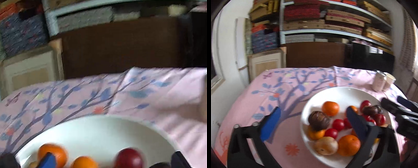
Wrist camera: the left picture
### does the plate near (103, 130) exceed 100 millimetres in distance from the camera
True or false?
true

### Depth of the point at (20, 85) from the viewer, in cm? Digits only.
119.1

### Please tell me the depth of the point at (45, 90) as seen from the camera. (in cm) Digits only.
48.9

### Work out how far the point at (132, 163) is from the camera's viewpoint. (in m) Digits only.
0.166

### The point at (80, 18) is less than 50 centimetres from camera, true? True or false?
false

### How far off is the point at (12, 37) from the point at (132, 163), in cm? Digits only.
147.5

